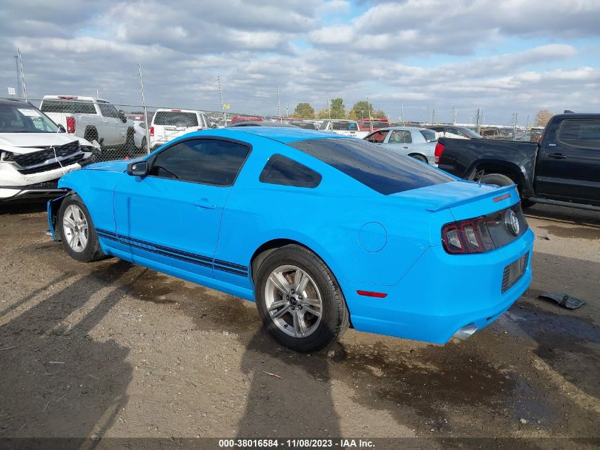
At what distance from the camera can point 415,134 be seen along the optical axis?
46.4 feet

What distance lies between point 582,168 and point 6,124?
947 centimetres

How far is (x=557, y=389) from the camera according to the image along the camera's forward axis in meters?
3.11

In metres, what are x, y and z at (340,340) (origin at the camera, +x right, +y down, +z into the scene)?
(0.31, 0.89, 3.74)

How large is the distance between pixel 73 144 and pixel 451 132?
12667 millimetres

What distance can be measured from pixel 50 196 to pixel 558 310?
6.92 meters

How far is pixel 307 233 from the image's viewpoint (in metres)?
3.23

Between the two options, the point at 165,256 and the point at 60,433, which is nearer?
the point at 60,433

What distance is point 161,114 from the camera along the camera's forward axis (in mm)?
15398

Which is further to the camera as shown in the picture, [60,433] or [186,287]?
[186,287]

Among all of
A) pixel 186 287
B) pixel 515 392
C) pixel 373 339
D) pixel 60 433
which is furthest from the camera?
pixel 186 287

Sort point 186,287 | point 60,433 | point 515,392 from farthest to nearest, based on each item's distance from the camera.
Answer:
point 186,287, point 515,392, point 60,433

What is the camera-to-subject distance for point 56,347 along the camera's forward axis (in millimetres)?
3447

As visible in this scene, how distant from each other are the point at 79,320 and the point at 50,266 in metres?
1.60

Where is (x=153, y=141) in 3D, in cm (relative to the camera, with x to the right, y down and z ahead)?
(-477, -272, 1577)

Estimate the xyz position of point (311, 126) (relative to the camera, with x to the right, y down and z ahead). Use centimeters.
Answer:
(55, -481, 2369)

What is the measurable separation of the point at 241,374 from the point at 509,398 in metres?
1.70

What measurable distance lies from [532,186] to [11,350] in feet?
25.6

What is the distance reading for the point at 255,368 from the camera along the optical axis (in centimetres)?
328

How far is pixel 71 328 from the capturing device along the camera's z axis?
148 inches

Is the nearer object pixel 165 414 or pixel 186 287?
pixel 165 414

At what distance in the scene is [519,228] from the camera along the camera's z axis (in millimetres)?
3463

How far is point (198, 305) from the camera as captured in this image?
4.32m
